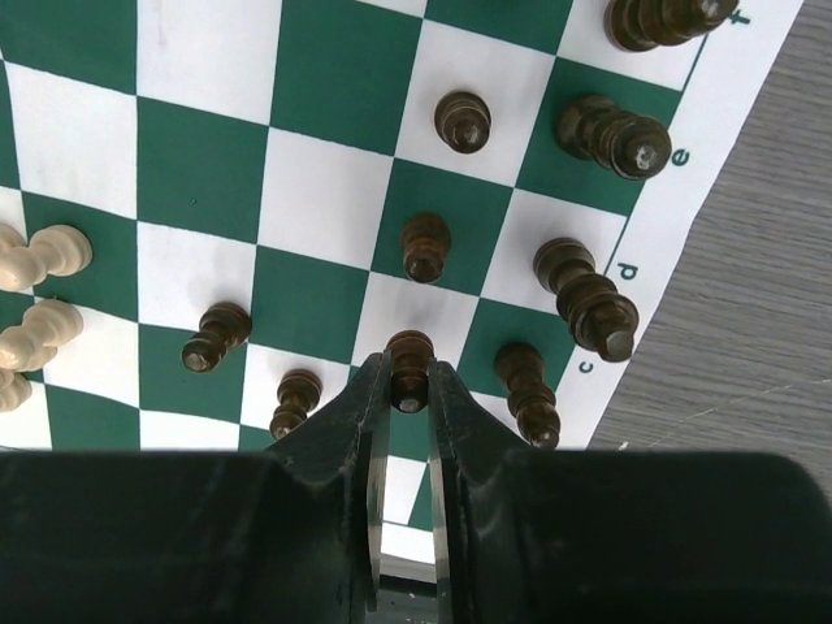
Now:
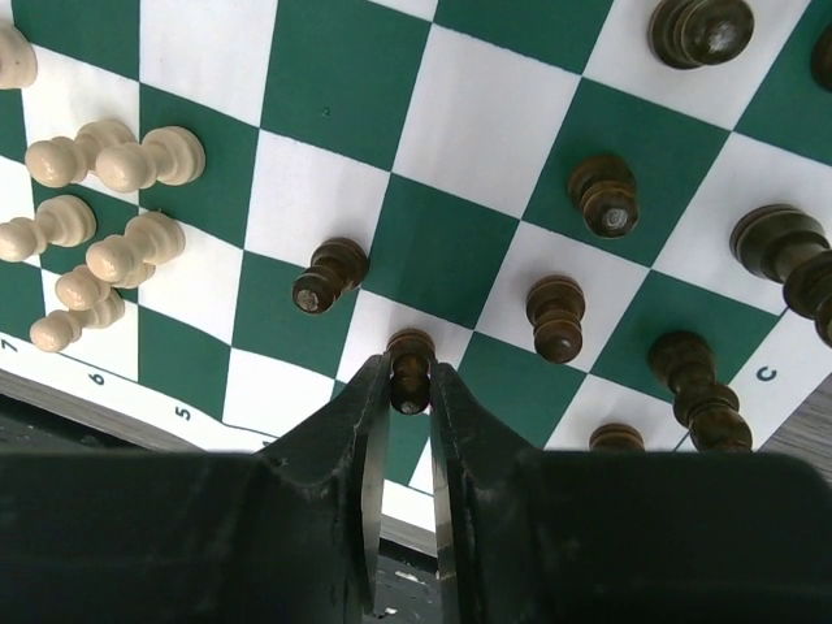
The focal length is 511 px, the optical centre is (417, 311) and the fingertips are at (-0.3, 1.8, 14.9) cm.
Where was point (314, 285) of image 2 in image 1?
[200, 348]
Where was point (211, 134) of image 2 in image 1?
[94, 229]
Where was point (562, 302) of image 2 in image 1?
[412, 333]
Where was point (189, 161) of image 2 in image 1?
[76, 254]
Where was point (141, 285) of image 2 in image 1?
[45, 366]
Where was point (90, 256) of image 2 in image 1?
out of view
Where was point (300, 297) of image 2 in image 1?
[190, 359]
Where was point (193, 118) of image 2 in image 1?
[75, 217]
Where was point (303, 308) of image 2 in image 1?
[194, 369]
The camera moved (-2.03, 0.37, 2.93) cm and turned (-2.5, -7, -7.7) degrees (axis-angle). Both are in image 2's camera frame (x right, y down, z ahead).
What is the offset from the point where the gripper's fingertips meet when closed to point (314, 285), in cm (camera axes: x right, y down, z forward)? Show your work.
Match in image 1: (200, 348)
Lens distortion: small
Corrected for the turn = (200, 348) rotated by (2.5, 7, 7.7) degrees = (269, 301)
Shift in x = 269 − 314 = -45 px
Pixels from centre = 269 − 417 = -148 px
Depth = (focal length × move right − pixels from centre × move ahead) / shift = (511 × (-2.03) − (-148) × 2.93) / (-45) = (-1037.33 − (-433.64)) / (-45) = -603.69 / (-45) = 13.4 cm
Right of the camera = (x − centre x) × depth / focal length = (314 − 417) × 13.4 / 511 = -2.7 cm
Down from the camera = (y − centre y) × depth / focal length = (285 − 311) × 13.4 / 511 = -0.7 cm
From the fingertips = (right, down, depth) − fingertips = (-2.7, -0.7, 13.4) − (-0.3, 1.8, 14.9) = (-2.4, -2.5, -1.5) cm
Would closing now pinch that exact spot? no
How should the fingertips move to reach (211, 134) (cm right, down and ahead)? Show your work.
Match in image 1: (94, 229)
Lens distortion: small
Corrected for the turn = (94, 229) rotated by (2.5, 7, 7.7) degrees = (187, 176)
Shift in y = 176 − 134 = 42 px
Pixels from centre = 176 − 311 = -135 px
Depth = (focal length × move down − pixels from centre × move ahead) / shift = (511 × 0.37 − (-135) × 2.93) / 42 = (189.07 − (-395.55)) / 42 = 584.62 / 42 = 13.9 cm
Right of the camera = (x − centre x) × depth / focal length = (211 − 417) × 13.9 / 511 = -5.6 cm
Down from the camera = (y − centre y) × depth / focal length = (134 − 311) × 13.9 / 511 = -4.8 cm
From the fingertips = (right, down, depth) − fingertips = (-5.6, -4.8, 13.9) − (-0.3, 1.8, 14.9) = (-5.3, -6.6, -1.0) cm
Would closing now pinch that exact spot? no
